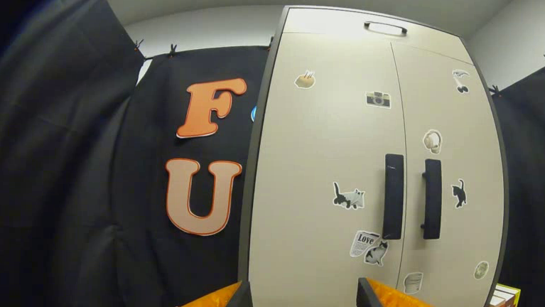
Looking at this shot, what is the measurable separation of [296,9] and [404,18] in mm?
304

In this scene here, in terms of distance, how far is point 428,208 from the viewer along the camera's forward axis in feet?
0.851

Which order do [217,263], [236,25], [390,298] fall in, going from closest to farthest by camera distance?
[390,298] < [217,263] < [236,25]

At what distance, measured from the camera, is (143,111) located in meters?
0.920

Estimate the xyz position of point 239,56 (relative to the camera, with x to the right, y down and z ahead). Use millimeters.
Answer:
(-173, -535, 1008)

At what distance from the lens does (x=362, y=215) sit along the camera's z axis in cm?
31.4

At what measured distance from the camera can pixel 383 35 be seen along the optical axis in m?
0.435

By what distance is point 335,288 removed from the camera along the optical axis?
0.928ft

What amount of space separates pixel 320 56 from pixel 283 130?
0.684 ft

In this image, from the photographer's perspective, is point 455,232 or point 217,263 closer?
point 455,232

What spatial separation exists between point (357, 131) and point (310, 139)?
8.1cm

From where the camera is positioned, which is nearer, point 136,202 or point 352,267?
point 352,267

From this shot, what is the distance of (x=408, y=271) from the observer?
0.877 feet

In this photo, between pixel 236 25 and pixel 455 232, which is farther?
pixel 236 25

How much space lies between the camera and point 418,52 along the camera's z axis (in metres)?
0.405

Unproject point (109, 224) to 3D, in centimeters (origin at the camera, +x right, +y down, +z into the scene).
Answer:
(-65.7, 28.4, 68.6)

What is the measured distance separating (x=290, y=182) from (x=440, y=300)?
367mm

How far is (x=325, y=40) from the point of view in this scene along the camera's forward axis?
44.8 cm

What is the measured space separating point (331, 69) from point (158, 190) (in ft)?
2.718

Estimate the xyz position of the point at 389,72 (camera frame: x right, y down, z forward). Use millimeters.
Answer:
(230, -197, 394)

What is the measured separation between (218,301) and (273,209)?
0.788ft

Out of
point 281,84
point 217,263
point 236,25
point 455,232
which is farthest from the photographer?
point 236,25

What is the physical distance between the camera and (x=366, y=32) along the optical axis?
1.456 ft
